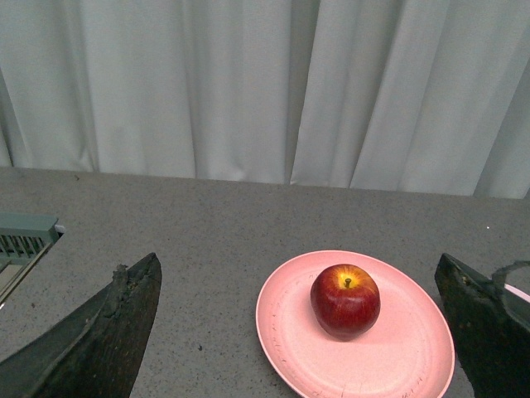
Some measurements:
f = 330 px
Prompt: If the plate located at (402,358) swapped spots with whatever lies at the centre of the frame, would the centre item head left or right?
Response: Right

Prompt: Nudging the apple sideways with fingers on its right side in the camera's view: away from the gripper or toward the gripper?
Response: Toward the gripper

